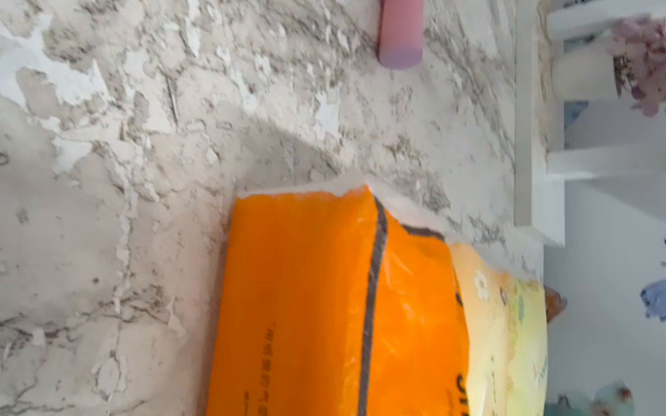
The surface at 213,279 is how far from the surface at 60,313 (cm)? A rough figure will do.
The distance separating the surface at 60,313 and the surface at 213,279 is roughly 7 centimeters.

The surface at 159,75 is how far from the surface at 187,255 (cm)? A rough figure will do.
The distance separating the surface at 187,255 and the surface at 159,75 is roughly 7 centimeters.

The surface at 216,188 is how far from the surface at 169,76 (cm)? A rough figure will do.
The distance separating the surface at 169,76 and the surface at 216,188 is roughly 5 centimeters.

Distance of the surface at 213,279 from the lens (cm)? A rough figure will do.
The estimated depth of the surface at 213,279 from the camera is 19 centimeters.

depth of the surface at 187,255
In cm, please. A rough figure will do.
Relative to the camera, the surface at 187,255 sits at a depth of 18 centimeters.

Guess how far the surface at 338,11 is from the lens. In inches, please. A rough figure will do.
The surface at 338,11 is at a depth of 11 inches.

